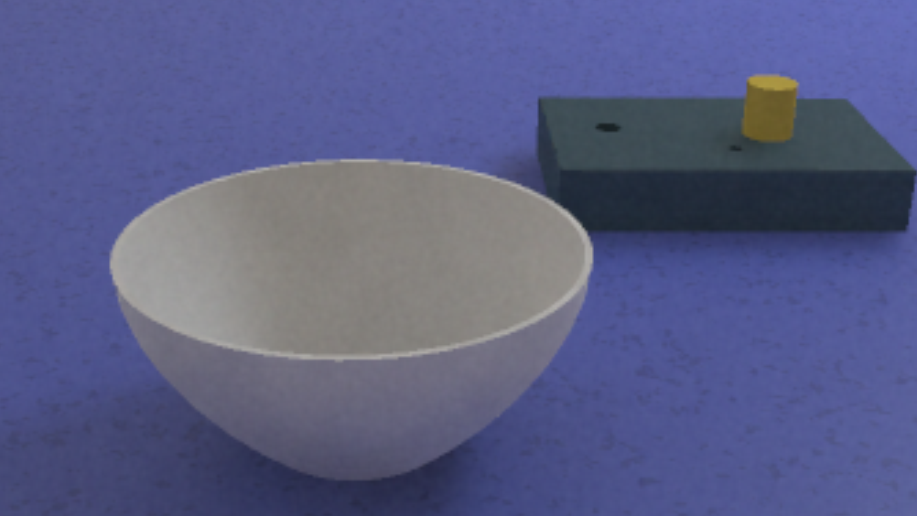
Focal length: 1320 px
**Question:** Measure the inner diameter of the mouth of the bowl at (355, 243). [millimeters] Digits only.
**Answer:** 109

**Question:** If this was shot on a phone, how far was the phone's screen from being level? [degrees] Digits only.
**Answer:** 65

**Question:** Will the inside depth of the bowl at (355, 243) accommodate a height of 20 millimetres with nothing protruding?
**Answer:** yes

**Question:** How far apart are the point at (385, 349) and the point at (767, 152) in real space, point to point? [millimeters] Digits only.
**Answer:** 171

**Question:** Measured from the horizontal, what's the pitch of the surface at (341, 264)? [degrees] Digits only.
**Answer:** 56

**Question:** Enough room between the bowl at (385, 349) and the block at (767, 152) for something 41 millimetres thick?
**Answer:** yes

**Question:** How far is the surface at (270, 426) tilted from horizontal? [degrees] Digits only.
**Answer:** 59

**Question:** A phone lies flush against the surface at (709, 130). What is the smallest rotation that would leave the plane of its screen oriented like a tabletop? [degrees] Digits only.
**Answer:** 0

